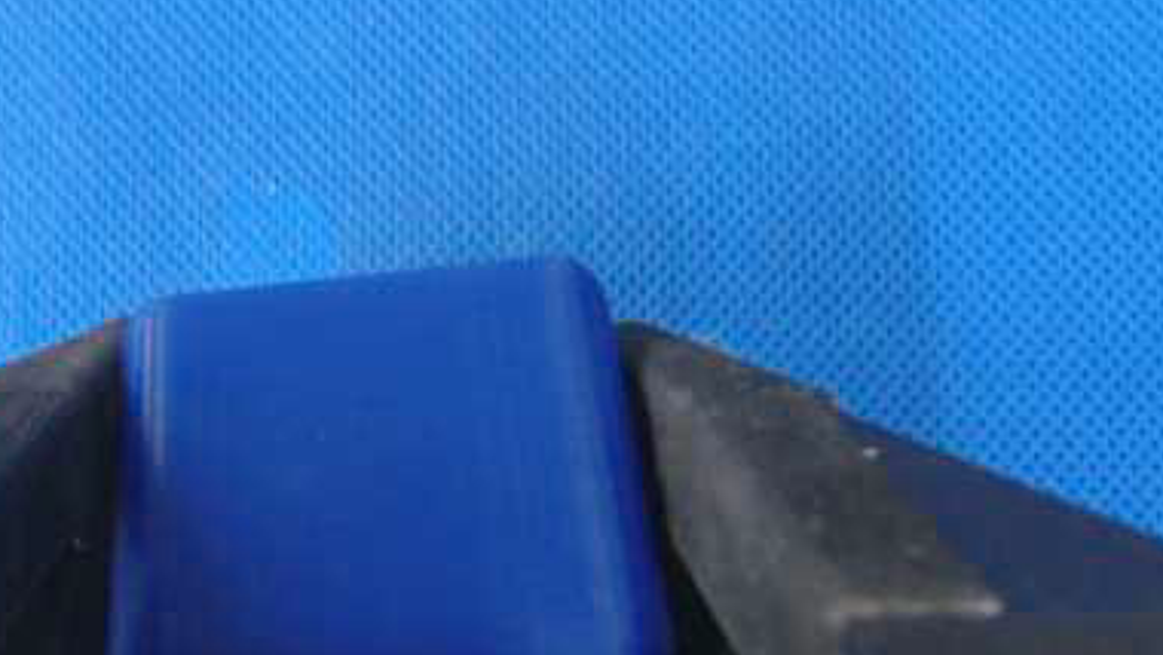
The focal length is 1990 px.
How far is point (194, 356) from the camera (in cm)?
14.4
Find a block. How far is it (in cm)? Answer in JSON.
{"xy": [384, 527], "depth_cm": 13.5}
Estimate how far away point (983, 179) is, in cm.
20.5
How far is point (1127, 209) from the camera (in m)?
0.203
